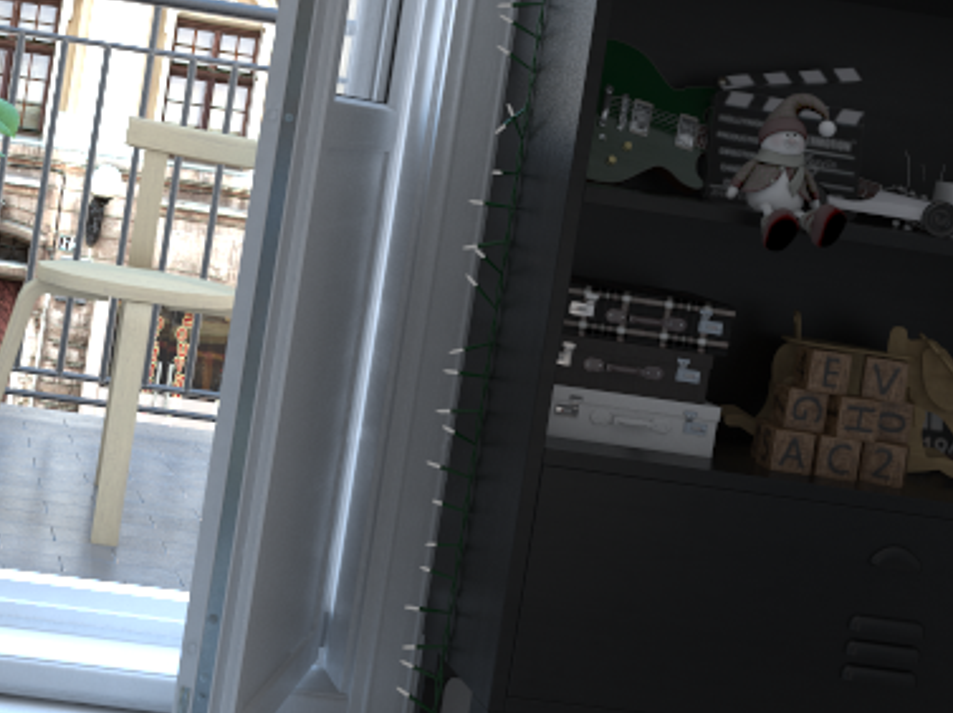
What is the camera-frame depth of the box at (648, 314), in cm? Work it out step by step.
Edge pixels: (566, 307), (732, 330)
True size parallel to the image plane ≈ 20.6 cm
Size in the image = √((732 − 566)² + (330 − 307)²) = 168 px
Focal length ≈ 2240 px
Depth = focal length × true size ÷ size in the image = 2240 × 20.6 ÷ 168 = 274.7 cm
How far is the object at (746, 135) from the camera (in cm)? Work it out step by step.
Edge pixels: (706, 125), (862, 124)
True size parallel to the image plane ≈ 19.8 cm
Size in the image = √((862 − 706)² + (125 − 124)²) = 156 px
Depth = focal length × true size ÷ size in the image = 2240 × 19.8 ÷ 156 = 284.3 cm
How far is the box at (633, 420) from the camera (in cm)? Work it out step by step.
Edge pixels: (550, 409), (715, 431)
True size parallel to the image plane ≈ 20.6 cm
Size in the image = √((715 − 550)² + (431 − 409)²) = 166 px
Depth = focal length × true size ÷ size in the image = 2240 × 20.6 ÷ 166 = 278.0 cm
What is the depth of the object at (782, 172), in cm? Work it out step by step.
Edge pixels: (779, 99), (821, 247)
True size parallel to the image plane ≈ 17.7 cm
Size in the image = √((821 − 779)² + (247 − 99)²) = 154 px
Depth = focal length × true size ÷ size in the image = 2240 × 17.7 ÷ 154 = 257.5 cm
